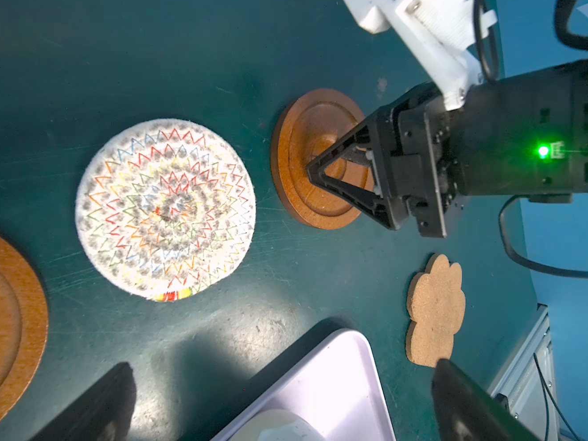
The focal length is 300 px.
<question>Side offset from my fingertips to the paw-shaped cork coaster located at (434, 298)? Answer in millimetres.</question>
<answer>right by 178 mm</answer>
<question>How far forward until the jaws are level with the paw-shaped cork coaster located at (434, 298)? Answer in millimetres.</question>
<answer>198 mm</answer>
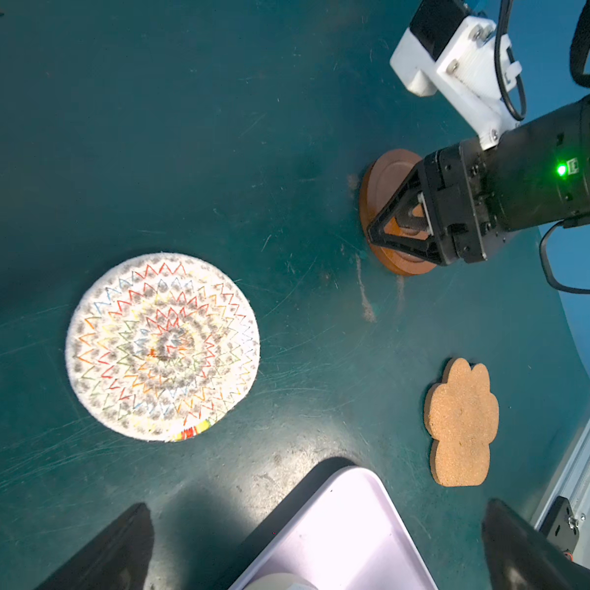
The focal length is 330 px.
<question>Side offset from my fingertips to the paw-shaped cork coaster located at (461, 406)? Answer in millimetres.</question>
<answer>right by 152 mm</answer>
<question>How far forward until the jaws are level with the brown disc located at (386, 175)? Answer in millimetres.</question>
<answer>252 mm</answer>
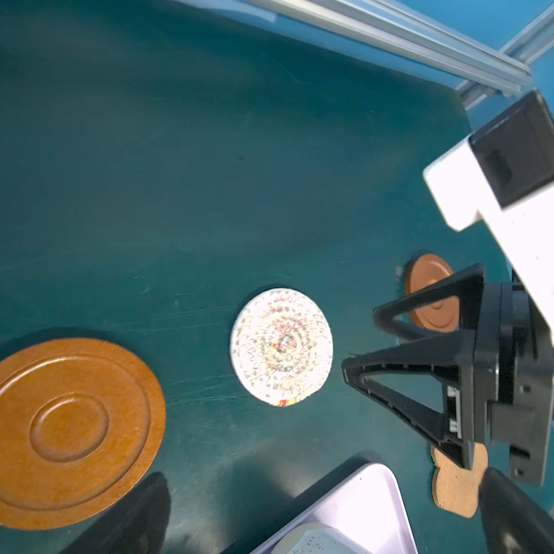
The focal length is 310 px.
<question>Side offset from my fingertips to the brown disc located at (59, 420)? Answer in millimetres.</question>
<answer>left by 168 mm</answer>
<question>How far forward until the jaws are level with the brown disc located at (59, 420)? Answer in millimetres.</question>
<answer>89 mm</answer>
